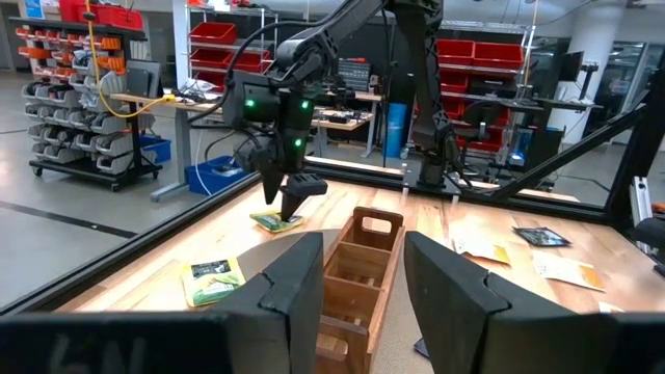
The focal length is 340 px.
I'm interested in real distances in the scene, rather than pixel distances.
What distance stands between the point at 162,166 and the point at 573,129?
4434 mm

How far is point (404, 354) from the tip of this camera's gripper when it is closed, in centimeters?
24.8

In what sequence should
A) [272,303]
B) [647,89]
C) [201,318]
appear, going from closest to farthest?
1. [201,318]
2. [272,303]
3. [647,89]

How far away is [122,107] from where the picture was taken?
2.55 metres

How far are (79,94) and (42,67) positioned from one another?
44.3 centimetres

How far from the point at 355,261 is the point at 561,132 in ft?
12.93

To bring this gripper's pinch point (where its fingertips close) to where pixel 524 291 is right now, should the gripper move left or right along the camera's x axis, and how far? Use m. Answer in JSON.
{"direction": "right", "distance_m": 0.027}

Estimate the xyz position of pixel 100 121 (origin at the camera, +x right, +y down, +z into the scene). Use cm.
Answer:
(-180.1, -53.0, 255.2)

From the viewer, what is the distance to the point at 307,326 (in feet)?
0.25

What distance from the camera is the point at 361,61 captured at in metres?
3.84

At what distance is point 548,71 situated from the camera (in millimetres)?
3878

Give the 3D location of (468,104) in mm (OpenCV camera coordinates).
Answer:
(1431, -924, 3611)

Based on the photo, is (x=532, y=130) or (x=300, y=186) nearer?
(x=300, y=186)

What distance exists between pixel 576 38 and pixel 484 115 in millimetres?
1643

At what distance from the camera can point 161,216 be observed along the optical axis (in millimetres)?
2367

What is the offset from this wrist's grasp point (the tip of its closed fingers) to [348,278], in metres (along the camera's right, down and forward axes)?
(0.006, 0.089, 0.301)

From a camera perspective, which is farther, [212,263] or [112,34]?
[112,34]

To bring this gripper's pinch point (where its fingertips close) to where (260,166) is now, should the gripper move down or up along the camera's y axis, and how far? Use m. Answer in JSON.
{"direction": "up", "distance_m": 0.053}

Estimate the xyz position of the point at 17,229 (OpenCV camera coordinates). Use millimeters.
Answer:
(-1948, 239, 2040)

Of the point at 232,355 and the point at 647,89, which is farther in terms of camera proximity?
the point at 647,89

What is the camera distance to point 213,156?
3.48 m

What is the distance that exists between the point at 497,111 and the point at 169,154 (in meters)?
3.38

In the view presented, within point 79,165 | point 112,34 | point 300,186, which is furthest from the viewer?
point 79,165

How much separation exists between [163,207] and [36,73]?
156.2 cm

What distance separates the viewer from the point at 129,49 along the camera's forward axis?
2.52 m

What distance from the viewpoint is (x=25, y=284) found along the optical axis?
1581 millimetres

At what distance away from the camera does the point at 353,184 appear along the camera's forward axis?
30.39 inches
